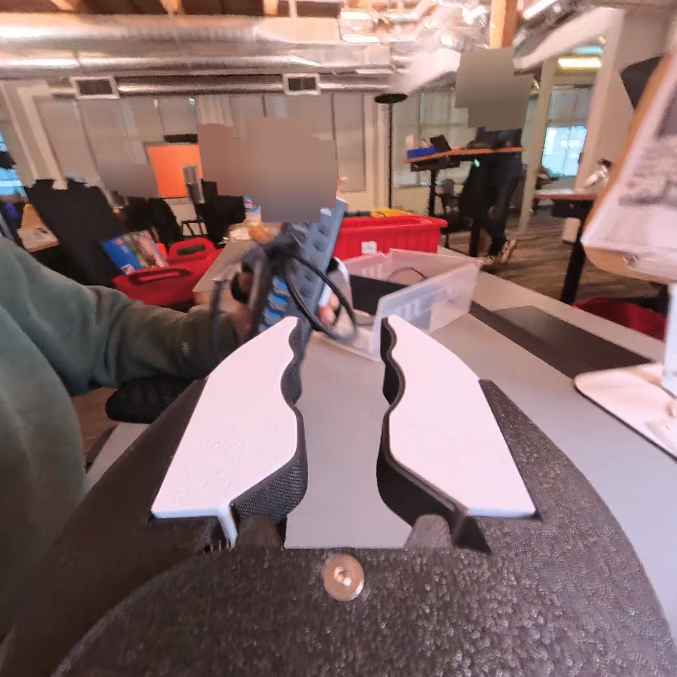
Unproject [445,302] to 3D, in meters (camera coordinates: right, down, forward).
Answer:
(0.183, -0.061, 0.571)

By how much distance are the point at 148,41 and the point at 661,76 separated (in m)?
5.917

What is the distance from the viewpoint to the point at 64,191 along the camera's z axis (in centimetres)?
106.7

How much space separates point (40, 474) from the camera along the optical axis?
0.262 meters

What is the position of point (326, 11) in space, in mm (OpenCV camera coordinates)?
(-150, -4278, 4441)

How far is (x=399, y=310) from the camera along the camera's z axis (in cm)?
47.9

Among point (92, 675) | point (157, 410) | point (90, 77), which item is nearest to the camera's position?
point (92, 675)

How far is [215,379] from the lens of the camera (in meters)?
0.094

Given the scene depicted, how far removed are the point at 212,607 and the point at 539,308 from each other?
73.4cm

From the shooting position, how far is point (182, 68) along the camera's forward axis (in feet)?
16.337

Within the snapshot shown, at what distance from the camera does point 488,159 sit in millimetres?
3207

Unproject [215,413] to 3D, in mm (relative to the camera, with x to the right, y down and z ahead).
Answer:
(-30, 18, 83)

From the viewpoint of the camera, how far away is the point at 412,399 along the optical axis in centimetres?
8.7

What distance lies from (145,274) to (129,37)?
16.806 feet

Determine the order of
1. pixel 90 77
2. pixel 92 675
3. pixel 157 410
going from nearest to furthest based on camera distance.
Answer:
pixel 92 675 → pixel 157 410 → pixel 90 77

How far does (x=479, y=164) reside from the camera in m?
3.359

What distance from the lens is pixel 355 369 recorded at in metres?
0.484

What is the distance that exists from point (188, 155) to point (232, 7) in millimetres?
1875

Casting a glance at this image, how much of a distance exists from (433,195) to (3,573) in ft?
14.825

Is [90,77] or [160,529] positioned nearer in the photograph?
[160,529]

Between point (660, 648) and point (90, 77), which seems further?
point (90, 77)

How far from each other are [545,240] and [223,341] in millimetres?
5694
